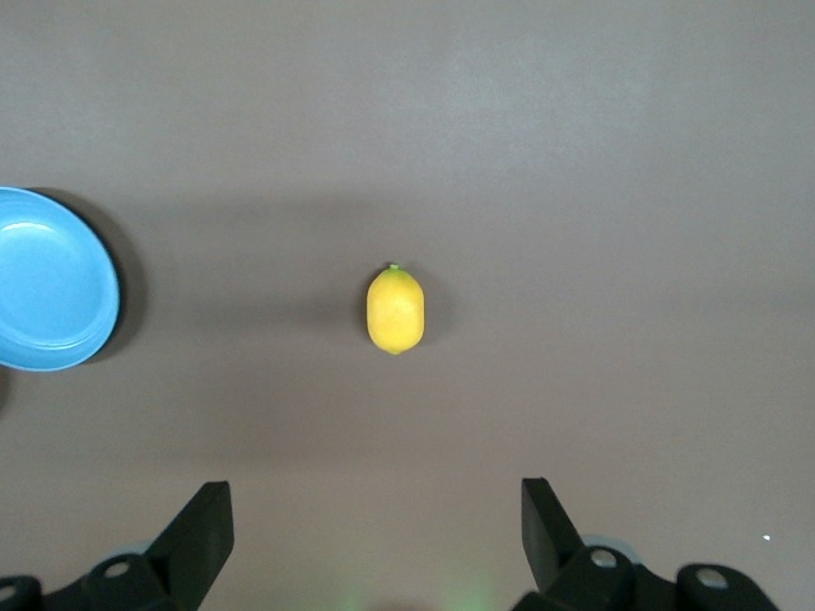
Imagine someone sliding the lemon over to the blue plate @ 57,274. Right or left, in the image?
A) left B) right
A)
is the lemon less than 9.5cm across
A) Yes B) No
A)
